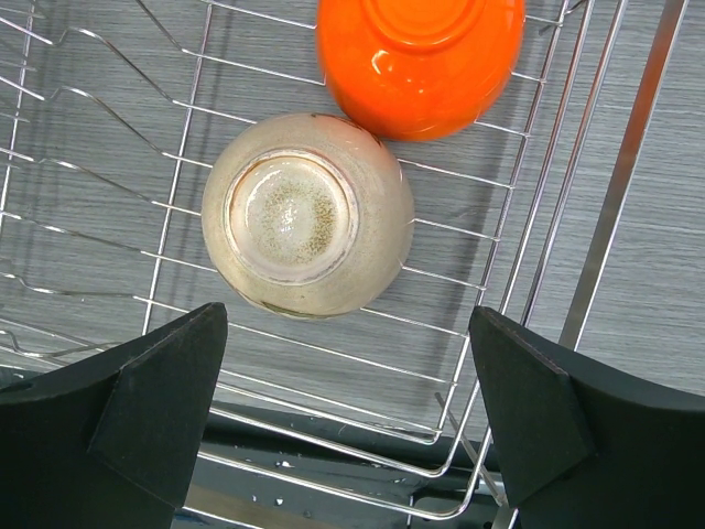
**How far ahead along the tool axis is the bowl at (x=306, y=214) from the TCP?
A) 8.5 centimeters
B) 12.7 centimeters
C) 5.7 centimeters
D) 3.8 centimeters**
C)

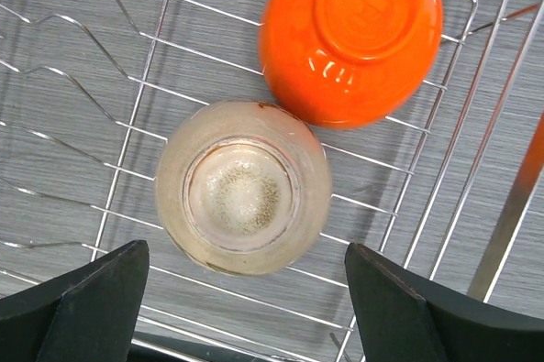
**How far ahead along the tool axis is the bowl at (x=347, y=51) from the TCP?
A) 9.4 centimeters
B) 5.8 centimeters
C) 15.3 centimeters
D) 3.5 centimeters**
A)

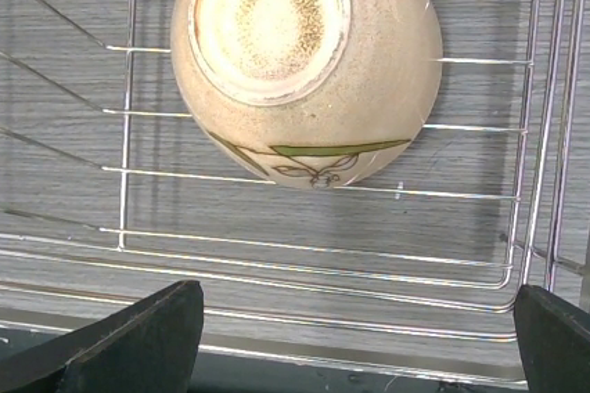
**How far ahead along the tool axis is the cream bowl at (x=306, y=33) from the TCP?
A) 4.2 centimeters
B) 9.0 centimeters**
B)

